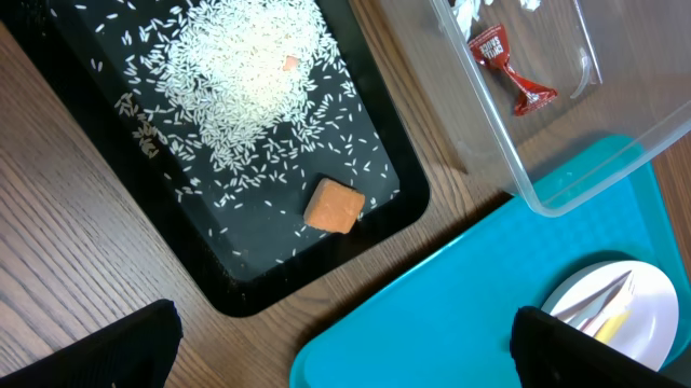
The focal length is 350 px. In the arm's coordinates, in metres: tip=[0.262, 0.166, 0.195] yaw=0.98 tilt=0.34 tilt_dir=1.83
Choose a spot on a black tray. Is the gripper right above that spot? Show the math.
Black tray: pixel (245, 268)
Spot straight below the gripper: (289, 188)
Gap right in the image ~ -0.038 m
Gap up in the image ~ -0.068 m
Image right, in the arm's axes = (cos(yaw), sin(yaw)) = (cos(0.98), sin(0.98)) = (0.557, 0.830)
Image up, in the arm's axes = (-sin(yaw), cos(yaw)) = (-0.830, 0.557)
Move = gap right * image right + gap up * image up = -0.038 * (0.557, 0.830) + (-0.068) * (-0.830, 0.557) = (0.035, -0.069) m
New position = tip + move = (0.262, 0.166) + (0.035, -0.069) = (0.297, 0.097) m
Distance to move = sqrt(0.035**2 + (-0.069)**2) = 0.077 m
Lined up (within 0.02 m)? 0.077 >= 0.02, so no
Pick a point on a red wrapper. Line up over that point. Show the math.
Red wrapper: pixel (488, 44)
Spot straight below the gripper: (289, 188)
Gap right in the image ~ 0.158 m
Gap up in the image ~ 0.116 m
Image right, in the arm's axes = (cos(yaw), sin(yaw)) = (cos(0.98), sin(0.98)) = (0.557, 0.830)
Image up, in the arm's axes = (-sin(yaw), cos(yaw)) = (-0.830, 0.557)
Move = gap right * image right + gap up * image up = 0.158 * (0.557, 0.830) + 0.116 * (-0.830, 0.557) = (-0.008, 0.196) m
New position = tip + move = (0.262, 0.166) + (-0.008, 0.196) = (0.254, 0.362) m
Distance to move = sqrt((-0.008)**2 + 0.196**2) = 0.196 m
Lined up before the move (within 0.02 m)? 0.196 >= 0.02, so no
